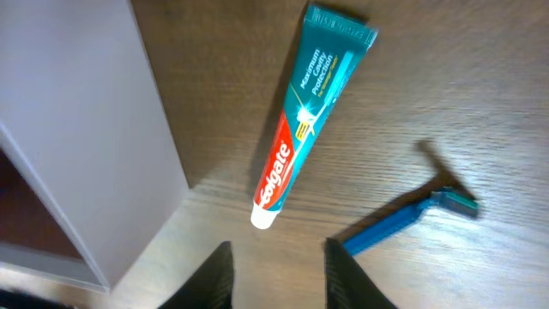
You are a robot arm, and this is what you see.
You're trying to reach the razor. Move left or right?
right
You're trying to reach the toothpaste. Move left or right?
right
You're trying to reach the container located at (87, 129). Move left or right?
left
To line the tool tip up with the container, do you move up or down in the image?
up
Checking: how far is the razor from my camera right now?
~18.1 centimetres
wrist camera vertical offset from the tool axis to the toothpaste
up by 1.8 centimetres
